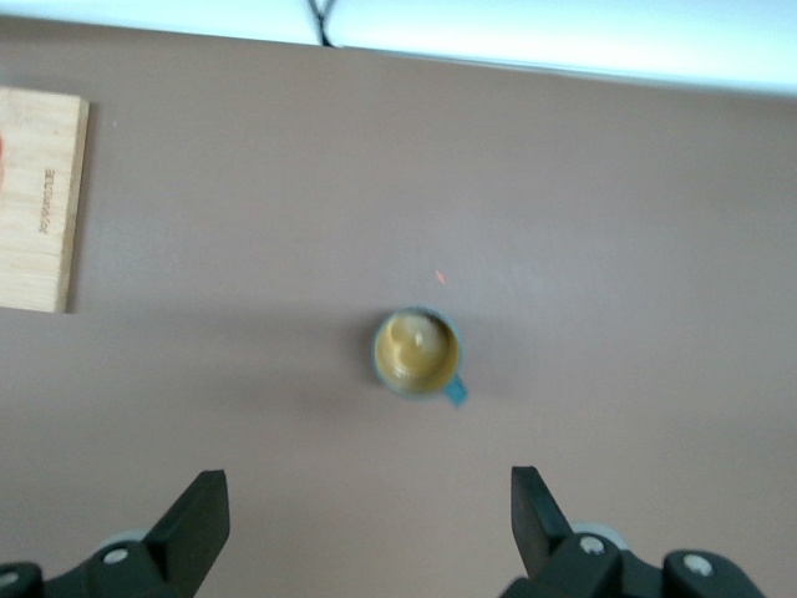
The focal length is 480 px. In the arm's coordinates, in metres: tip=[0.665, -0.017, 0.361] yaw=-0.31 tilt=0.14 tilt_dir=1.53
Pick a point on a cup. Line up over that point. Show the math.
Cup: pixel (416, 354)
Going straight down, the gripper lands at: (401, 362)
Gap right in the picture ≈ 0.016 m
Gap up in the picture ≈ 0.009 m
Picture right, in the arm's axes = (cos(yaw), sin(yaw)) = (cos(-0.31), sin(-0.31)) = (0.952, -0.305)
Picture up, in the arm's axes = (-sin(yaw), cos(yaw)) = (0.305, 0.952)
Move = gap right × picture right + gap up × picture up = 0.016 × (0.952, -0.305) + 0.009 × (0.305, 0.952) = (0.018, 0.004) m
Target = tip + move = (0.665, -0.017) + (0.018, 0.004) = (0.683, -0.013) m
Distance to move = √(0.018² + 0.004²) = 0.018 m
Already lined up (within 0.02 m)? 0.018 < 0.02, so yes
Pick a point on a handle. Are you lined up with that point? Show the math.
Handle: pixel (457, 393)
Going straight down, the gripper lands at: (401, 362)
Gap right in the picture ≈ 0.059 m
Gap up in the picture ≈ -0.034 m
Picture right, in the arm's axes = (cos(yaw), sin(yaw)) = (cos(-0.31), sin(-0.31)) = (0.952, -0.305)
Picture up, in the arm's axes = (-sin(yaw), cos(yaw)) = (0.305, 0.952)
Move = gap right × picture right + gap up × picture up = 0.059 × (0.952, -0.305) + (-0.034) × (0.305, 0.952) = (0.046, -0.050) m
Target = tip + move = (0.665, -0.017) + (0.046, -0.050) = (0.711, -0.067) m
Distance to move = √(0.046² + (-0.050)²) = 0.068 m
Lined up (within 0.02 m)? 0.068 ≥ 0.02, so no
